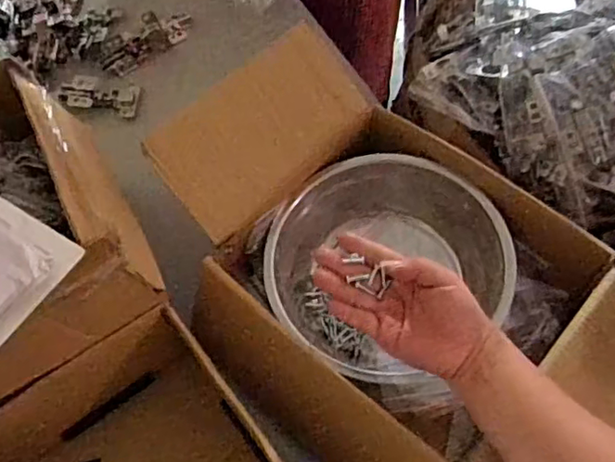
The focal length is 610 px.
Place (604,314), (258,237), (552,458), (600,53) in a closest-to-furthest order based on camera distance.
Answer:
1. (552,458)
2. (604,314)
3. (258,237)
4. (600,53)

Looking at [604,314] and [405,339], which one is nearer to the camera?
[405,339]

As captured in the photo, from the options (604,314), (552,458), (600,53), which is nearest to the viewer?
(552,458)

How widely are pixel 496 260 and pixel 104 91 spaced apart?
1.874ft

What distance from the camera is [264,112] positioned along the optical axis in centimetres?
66.9

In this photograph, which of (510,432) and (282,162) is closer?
(510,432)

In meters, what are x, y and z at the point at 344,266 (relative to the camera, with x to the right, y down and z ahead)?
(0.032, 0.031, 0.530)

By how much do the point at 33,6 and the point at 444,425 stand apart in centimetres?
79.8

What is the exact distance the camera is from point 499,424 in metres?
0.481

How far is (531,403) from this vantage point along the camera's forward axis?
1.578 ft

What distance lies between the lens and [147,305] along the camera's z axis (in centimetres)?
55.9

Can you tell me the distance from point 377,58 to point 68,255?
0.943 meters

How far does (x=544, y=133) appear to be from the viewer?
73.2cm

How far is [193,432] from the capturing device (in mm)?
634

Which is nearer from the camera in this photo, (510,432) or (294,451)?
(510,432)

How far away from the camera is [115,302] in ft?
1.771

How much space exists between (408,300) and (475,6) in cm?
50.7

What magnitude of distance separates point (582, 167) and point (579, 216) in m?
0.060

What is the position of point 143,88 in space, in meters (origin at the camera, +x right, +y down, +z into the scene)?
(-0.233, -0.202, 0.873)

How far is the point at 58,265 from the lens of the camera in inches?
18.06

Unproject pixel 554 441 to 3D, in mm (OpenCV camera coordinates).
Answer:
(186, 158, 463)

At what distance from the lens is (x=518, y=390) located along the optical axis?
0.485 m

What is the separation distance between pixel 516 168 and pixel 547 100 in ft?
0.308
